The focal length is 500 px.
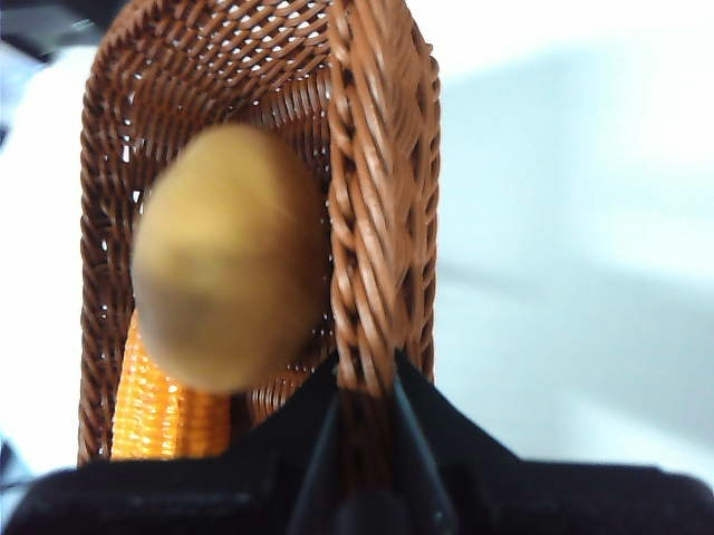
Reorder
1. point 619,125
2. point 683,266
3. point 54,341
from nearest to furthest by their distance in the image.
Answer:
point 683,266, point 619,125, point 54,341

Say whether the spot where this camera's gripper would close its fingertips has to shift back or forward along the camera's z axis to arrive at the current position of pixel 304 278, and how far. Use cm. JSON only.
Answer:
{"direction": "forward", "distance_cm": 6.0}

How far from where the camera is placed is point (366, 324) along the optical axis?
0.349 ft

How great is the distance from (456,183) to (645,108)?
0.11 meters

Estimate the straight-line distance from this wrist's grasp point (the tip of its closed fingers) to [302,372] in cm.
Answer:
8.9

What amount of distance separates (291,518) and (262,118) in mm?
195

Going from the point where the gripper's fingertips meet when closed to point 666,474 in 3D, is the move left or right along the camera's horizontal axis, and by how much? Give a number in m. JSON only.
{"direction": "right", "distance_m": 0.034}

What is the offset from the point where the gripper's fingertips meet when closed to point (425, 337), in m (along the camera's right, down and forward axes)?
(0.016, -0.009, 0.019)

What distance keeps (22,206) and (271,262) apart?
1.889 feet

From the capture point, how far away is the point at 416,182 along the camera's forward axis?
0.13 meters

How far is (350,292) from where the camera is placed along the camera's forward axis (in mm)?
109

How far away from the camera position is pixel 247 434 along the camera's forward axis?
88mm

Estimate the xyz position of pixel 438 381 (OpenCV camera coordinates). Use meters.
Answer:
(0.042, 0.066, 0.287)

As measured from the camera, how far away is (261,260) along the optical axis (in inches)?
6.67

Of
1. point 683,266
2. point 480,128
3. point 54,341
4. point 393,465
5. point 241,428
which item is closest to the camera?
point 393,465

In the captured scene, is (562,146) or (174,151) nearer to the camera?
(174,151)

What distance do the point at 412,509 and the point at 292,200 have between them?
116mm

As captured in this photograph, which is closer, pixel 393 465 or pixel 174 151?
pixel 393 465

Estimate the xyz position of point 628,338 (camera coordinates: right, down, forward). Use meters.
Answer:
(0.125, 0.035, 0.241)

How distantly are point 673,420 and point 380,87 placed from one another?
0.675ft

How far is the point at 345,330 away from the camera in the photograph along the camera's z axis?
0.11 metres

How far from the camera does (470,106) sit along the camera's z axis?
1.052ft

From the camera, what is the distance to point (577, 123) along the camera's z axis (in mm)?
281

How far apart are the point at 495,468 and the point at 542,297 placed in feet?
0.73

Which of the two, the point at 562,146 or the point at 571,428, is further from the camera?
the point at 562,146

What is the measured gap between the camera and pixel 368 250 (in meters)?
0.11

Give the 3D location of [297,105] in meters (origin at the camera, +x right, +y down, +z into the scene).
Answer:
(-0.030, -0.070, 0.219)
